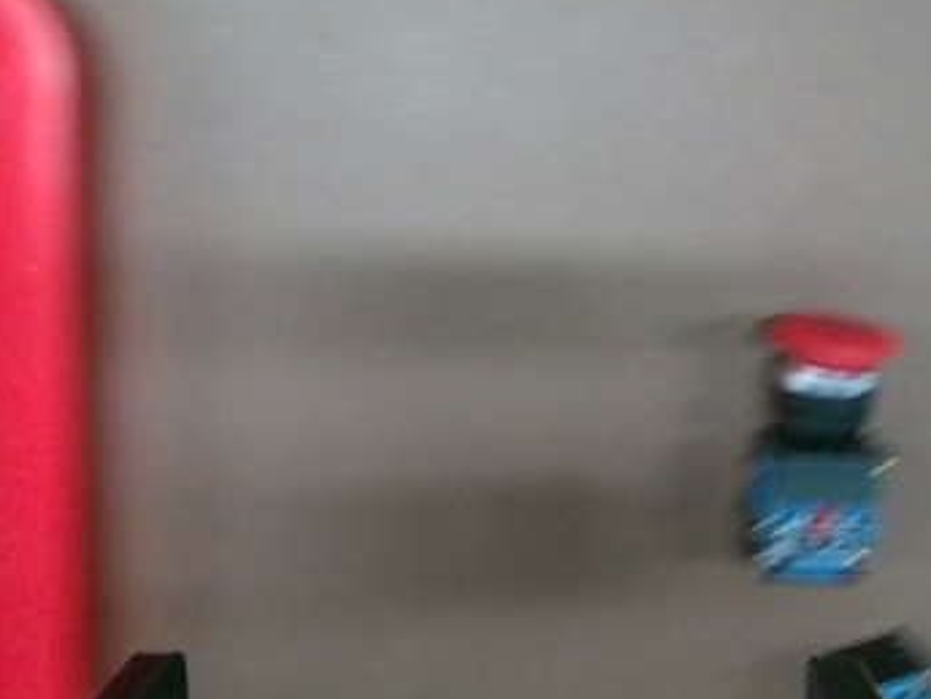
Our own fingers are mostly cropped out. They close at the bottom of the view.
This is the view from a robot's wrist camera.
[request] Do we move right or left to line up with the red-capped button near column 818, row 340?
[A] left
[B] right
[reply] B
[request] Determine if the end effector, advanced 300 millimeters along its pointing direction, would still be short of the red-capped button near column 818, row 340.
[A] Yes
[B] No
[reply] B
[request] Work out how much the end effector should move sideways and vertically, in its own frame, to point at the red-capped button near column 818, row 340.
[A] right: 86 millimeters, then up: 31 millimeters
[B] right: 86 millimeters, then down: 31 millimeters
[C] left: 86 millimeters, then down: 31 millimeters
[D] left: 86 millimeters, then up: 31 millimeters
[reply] A
